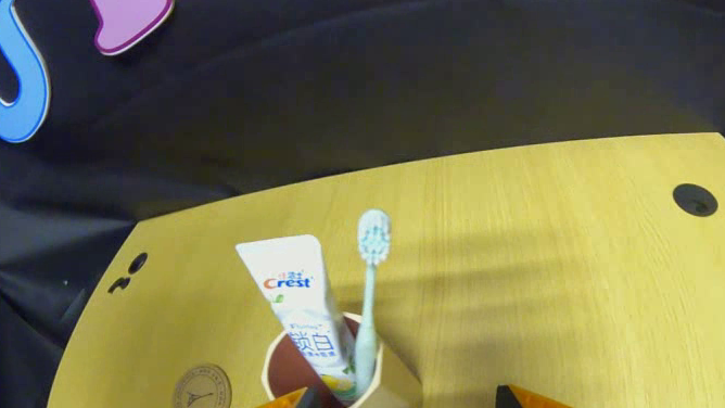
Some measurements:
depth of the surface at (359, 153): 451 mm
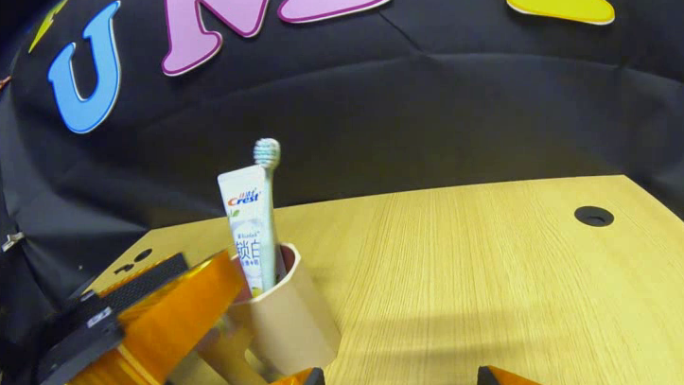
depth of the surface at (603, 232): 245 mm
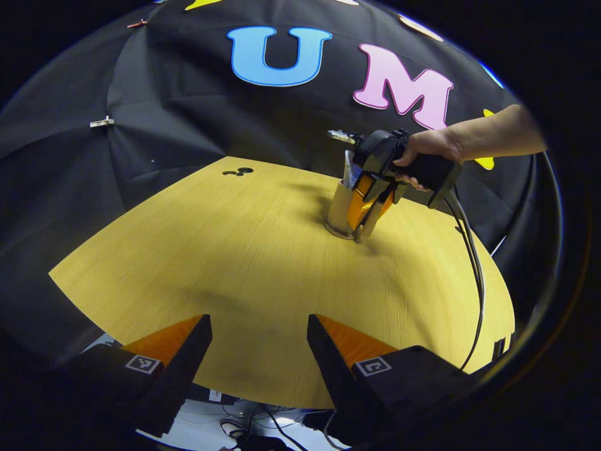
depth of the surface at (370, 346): 97 mm
